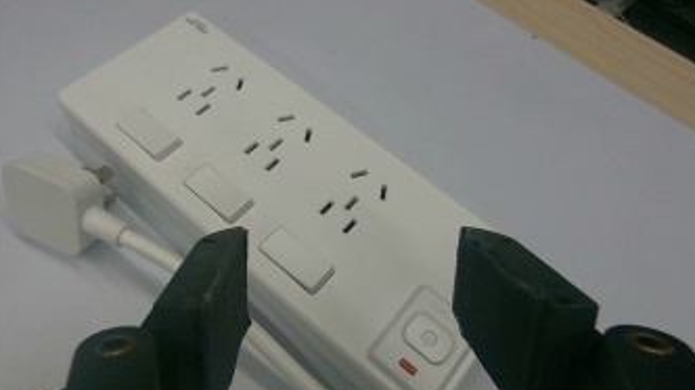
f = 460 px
For the plug to get to the power strip, it must be dragged across the image to the right.
The plug seen at (55, 189) is offset from the power button seen at (428, 336), in the camera's directions, by 14.2 cm to the left, 5.5 cm up and 0.6 cm forward.
In image terms, the vertical direction the power button must move to reach the power strip is up.
